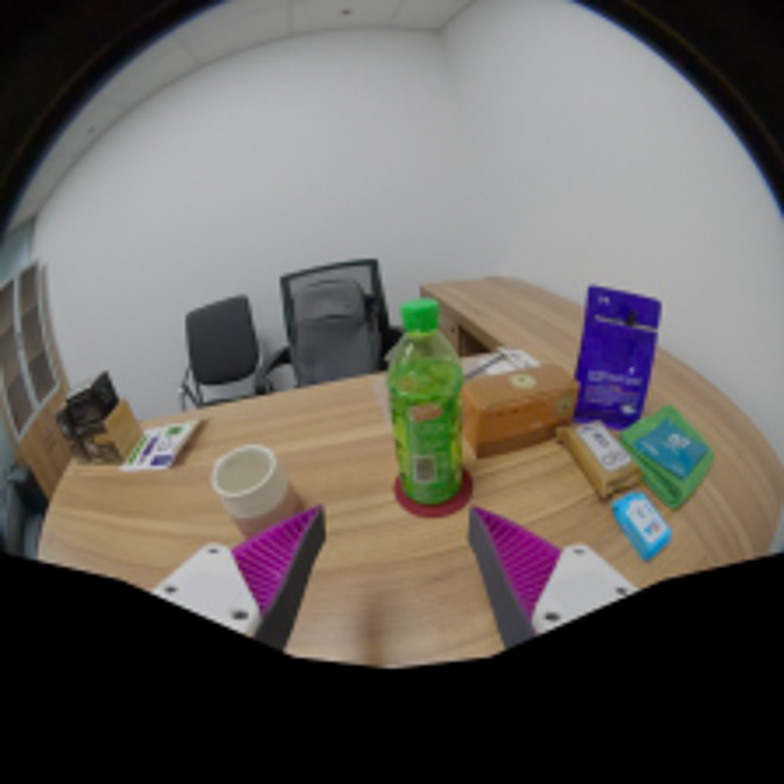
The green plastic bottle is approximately 57 millimetres in width.
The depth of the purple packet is 310 millimetres.
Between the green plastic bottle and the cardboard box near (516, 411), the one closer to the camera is the green plastic bottle.
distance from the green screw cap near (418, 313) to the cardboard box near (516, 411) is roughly 176 millimetres
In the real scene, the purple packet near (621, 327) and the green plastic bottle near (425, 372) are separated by 293 millimetres, point to point.
